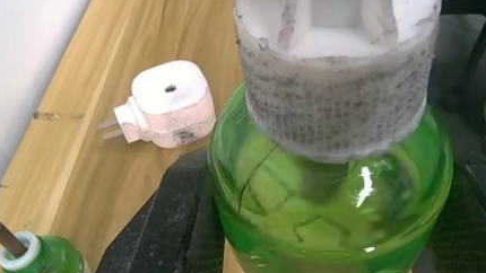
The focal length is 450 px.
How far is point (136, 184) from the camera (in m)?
0.323
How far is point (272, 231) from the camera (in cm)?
6.9
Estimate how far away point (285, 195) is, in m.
0.067
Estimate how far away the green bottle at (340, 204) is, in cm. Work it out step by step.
Real size ~ 3.6 cm
Endpoints: (216, 188), (435, 217)
Apparent size = sqrt((435 - 216)**2 + (217 - 188)**2) = 221 px
Depth = focal length * real size / apparent size = 450 * 3.6 / 221 = 7.3 cm
